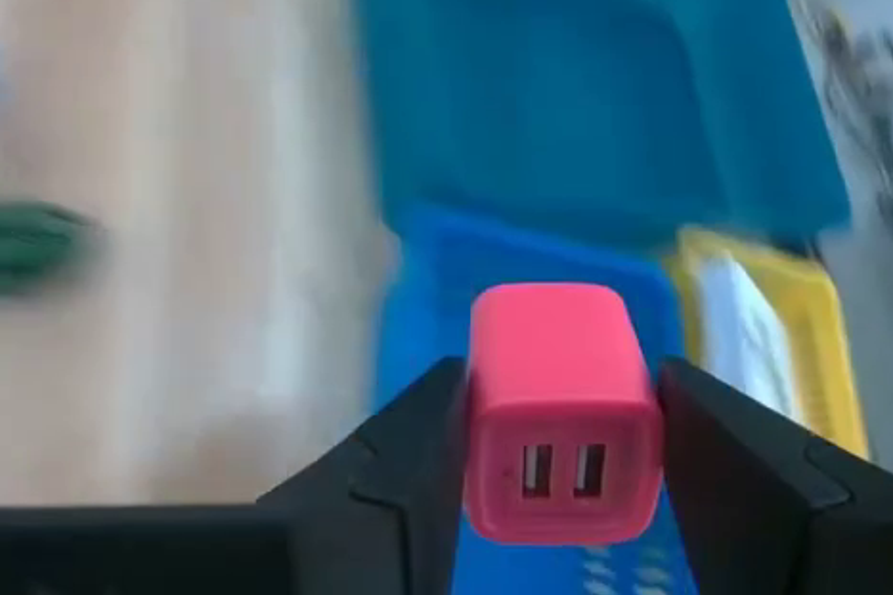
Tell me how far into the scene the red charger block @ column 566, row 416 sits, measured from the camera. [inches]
Approximately 3.6 inches.
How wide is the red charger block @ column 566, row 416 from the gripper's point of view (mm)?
About 28 millimetres across.
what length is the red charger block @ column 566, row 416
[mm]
Roughly 45 millimetres.
